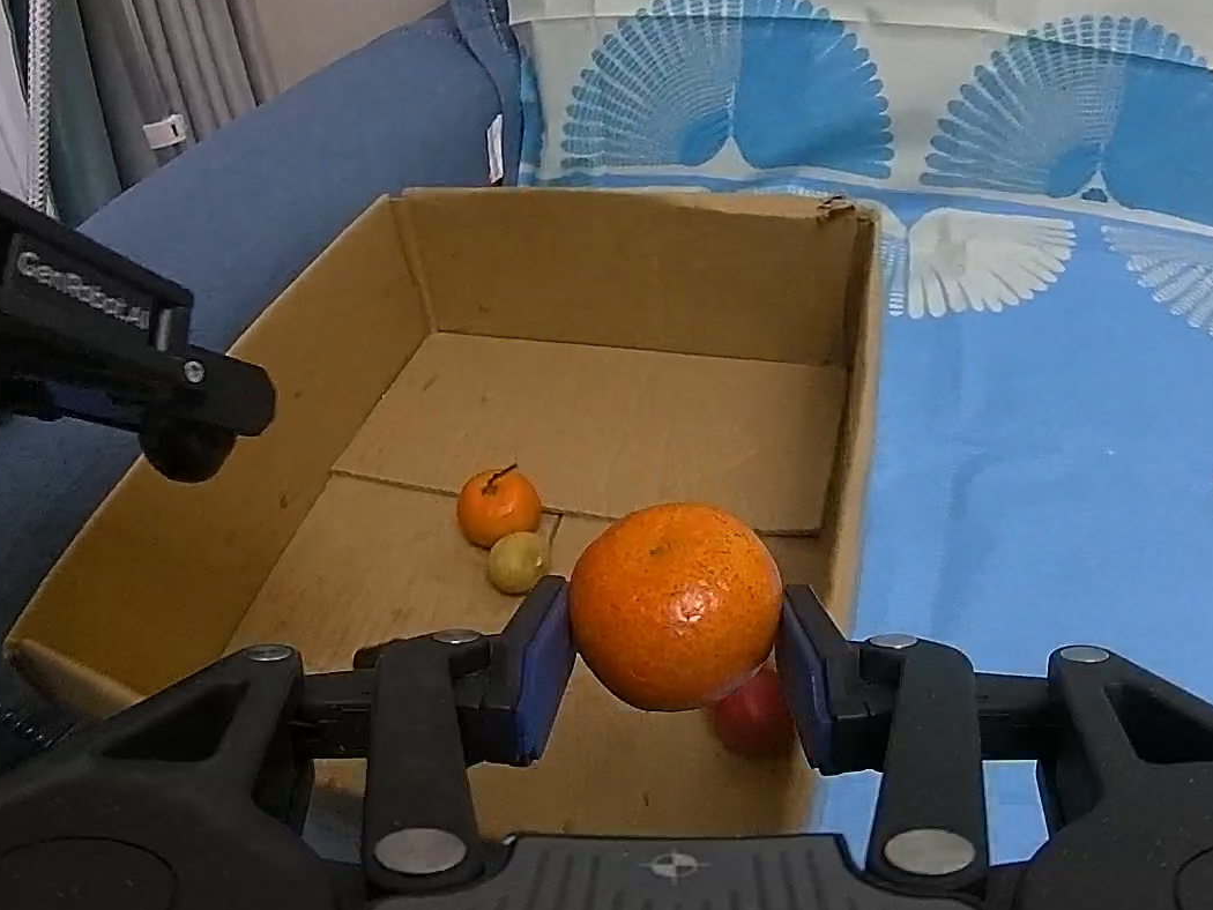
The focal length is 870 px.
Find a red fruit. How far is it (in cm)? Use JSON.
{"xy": [752, 716], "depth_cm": 30.0}
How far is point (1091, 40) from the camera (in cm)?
56.0
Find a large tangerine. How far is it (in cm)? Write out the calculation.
Location: (675, 606)
Edge pixels: (589, 666), (763, 542)
Size in the image = sqrt((763 - 589)^2 + (666 - 542)^2) = 214 px
Actual size ≈ 3.3 cm
Depth = focal length * actual size / size in the image = 870 * 3.3 / 214 = 13.4 cm
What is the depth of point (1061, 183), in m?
0.623
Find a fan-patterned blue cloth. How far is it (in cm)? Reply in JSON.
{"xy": [1091, 526], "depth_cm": 41.2}
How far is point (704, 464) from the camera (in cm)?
44.0
